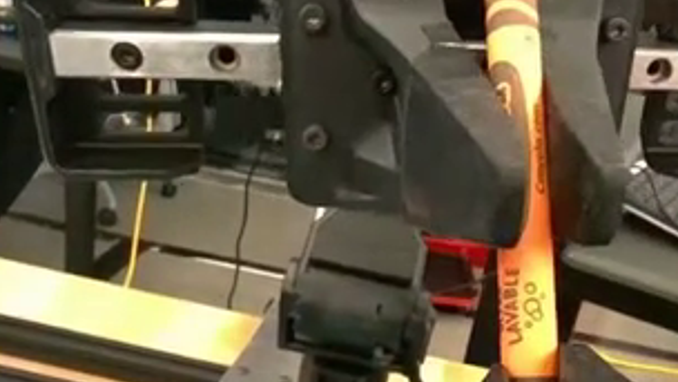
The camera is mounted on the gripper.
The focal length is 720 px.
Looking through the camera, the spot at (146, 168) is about 7.1 in away.
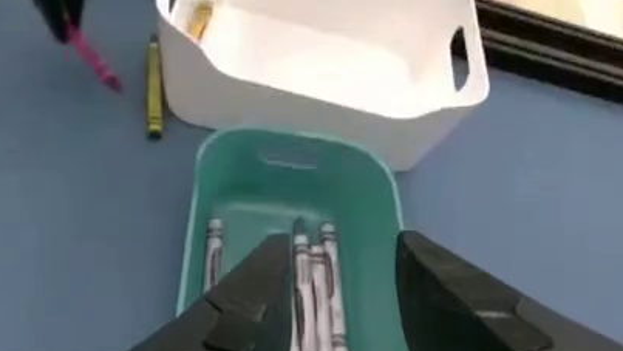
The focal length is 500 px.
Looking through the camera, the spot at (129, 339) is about 9.5 in away.
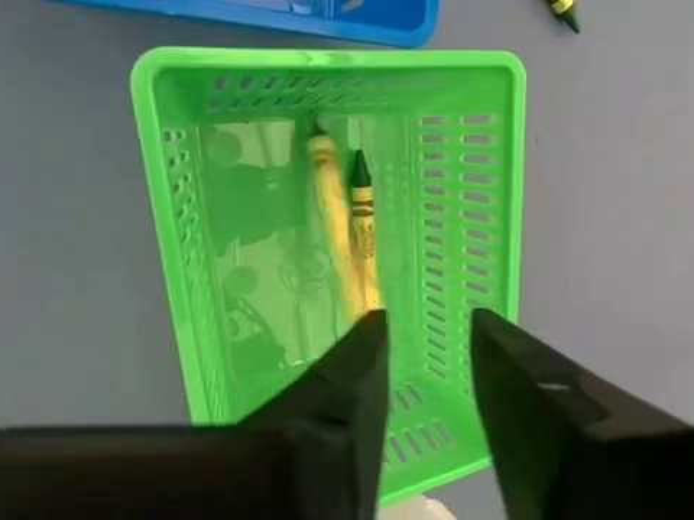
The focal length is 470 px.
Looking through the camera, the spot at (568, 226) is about 9.4 in away.
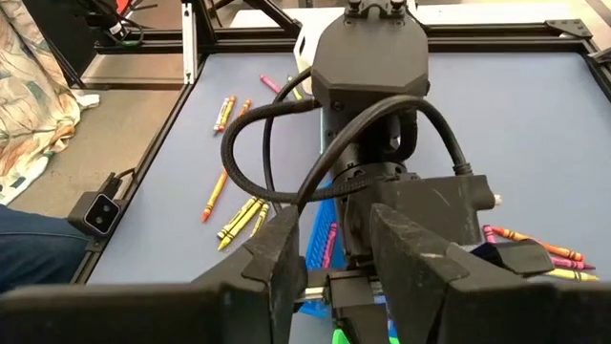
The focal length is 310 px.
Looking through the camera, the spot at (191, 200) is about 17.6 in away.
